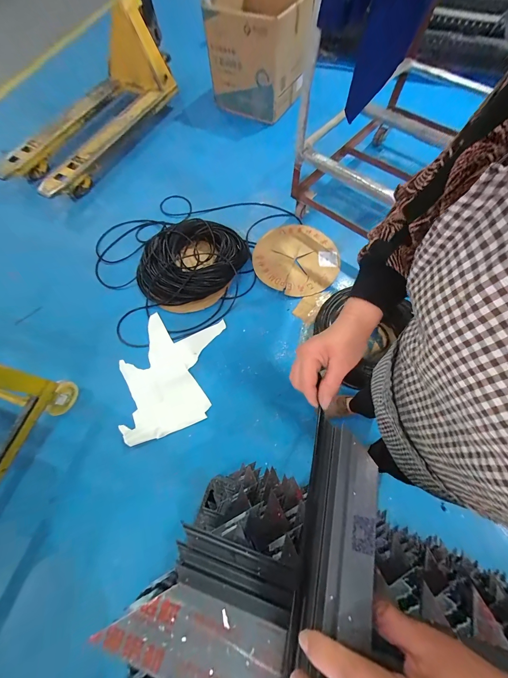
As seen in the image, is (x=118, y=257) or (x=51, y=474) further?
(x=118, y=257)

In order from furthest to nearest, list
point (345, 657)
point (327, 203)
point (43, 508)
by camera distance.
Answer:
point (327, 203), point (43, 508), point (345, 657)

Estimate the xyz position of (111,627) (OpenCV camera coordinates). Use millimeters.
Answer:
(-136, 276, 248)

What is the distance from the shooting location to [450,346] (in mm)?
206

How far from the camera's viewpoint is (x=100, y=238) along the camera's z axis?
1.449 meters

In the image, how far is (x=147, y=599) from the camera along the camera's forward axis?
0.272 metres

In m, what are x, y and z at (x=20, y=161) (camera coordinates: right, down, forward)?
(-1.400, -1.065, 1.558)

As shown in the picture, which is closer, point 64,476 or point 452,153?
point 452,153

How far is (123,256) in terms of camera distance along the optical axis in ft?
4.675

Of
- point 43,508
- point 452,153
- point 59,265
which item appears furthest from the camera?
point 59,265

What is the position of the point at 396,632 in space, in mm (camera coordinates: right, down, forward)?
(102, 210, 186)

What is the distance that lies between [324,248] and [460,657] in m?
1.460

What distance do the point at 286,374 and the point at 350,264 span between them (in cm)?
69.2

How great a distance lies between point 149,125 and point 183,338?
63.23 inches

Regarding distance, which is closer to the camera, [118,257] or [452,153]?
[452,153]

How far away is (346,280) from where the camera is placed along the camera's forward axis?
132.9 centimetres

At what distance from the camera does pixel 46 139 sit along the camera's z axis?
160.9cm

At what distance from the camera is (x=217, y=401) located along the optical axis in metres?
1.135

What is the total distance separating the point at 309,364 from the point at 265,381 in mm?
863

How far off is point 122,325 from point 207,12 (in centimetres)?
188.8

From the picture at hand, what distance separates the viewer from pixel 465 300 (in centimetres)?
19.0

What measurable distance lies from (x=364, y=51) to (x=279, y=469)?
1406mm

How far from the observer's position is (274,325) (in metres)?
1.272
